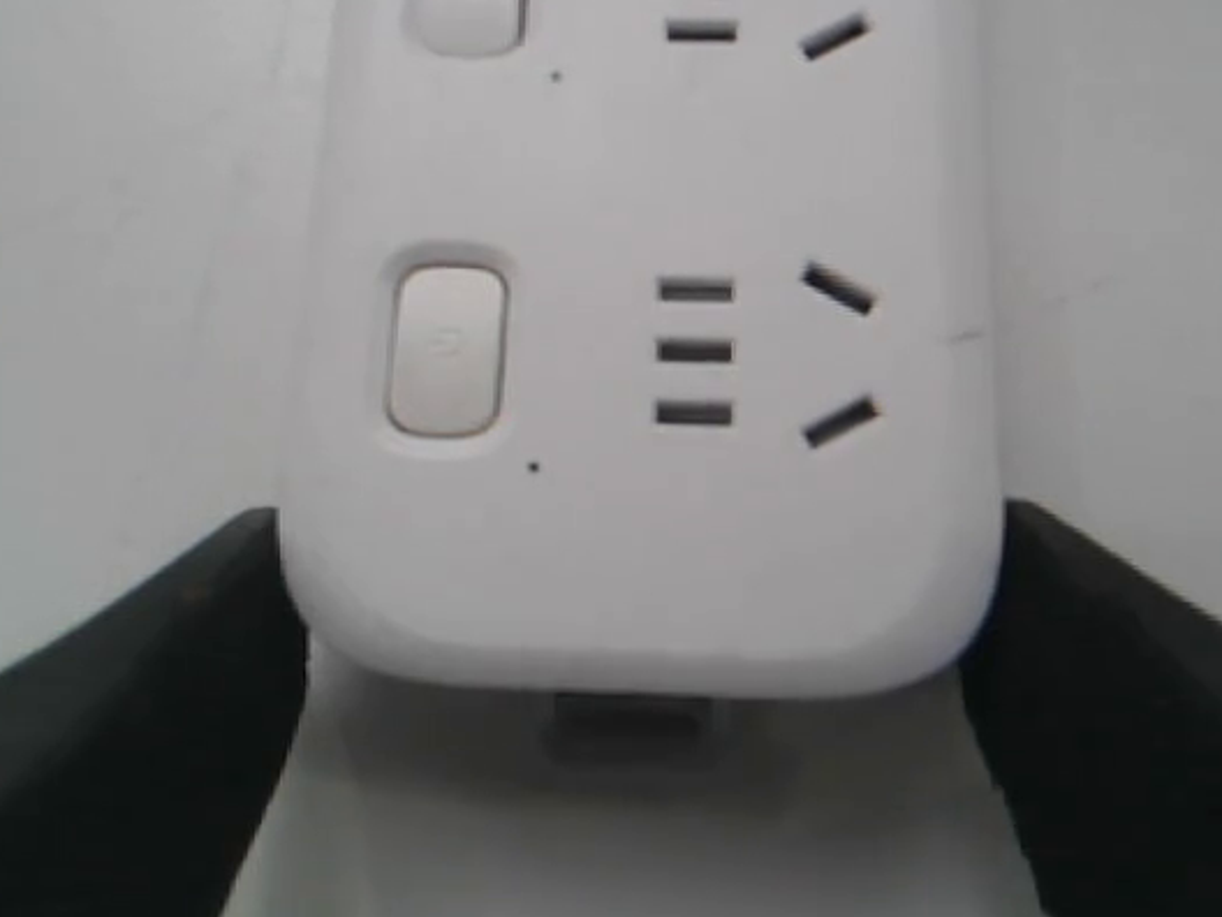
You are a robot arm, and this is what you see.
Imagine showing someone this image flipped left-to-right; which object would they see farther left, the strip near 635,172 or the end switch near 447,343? The strip
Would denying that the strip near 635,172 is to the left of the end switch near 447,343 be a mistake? No
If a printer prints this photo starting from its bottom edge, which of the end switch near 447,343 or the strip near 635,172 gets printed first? The end switch
